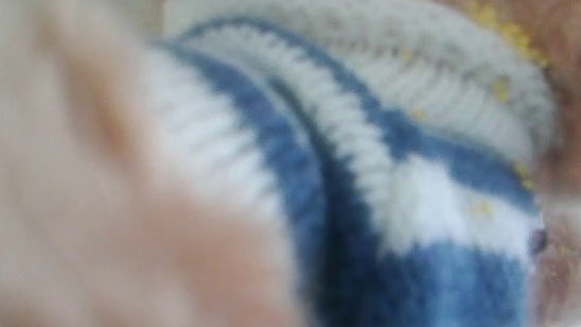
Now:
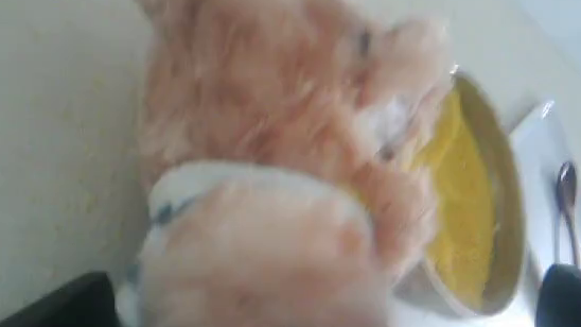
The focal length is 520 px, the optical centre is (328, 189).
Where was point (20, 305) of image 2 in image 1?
out of view
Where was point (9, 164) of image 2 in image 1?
out of view
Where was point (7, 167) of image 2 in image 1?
out of view
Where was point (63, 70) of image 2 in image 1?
out of view
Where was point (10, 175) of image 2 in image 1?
out of view
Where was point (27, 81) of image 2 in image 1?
out of view
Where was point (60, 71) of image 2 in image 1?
out of view
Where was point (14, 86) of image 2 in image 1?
out of view
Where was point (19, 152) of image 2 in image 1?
out of view
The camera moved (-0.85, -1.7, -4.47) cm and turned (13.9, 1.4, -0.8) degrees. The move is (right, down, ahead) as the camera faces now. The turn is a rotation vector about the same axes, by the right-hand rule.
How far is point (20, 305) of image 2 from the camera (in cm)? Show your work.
Match in image 1: out of view, so can't triangulate
Estimated depth ≈ 18.6 cm
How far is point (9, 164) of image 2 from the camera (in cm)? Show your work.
Match in image 1: out of view, so can't triangulate
Estimated depth ≈ 19.5 cm
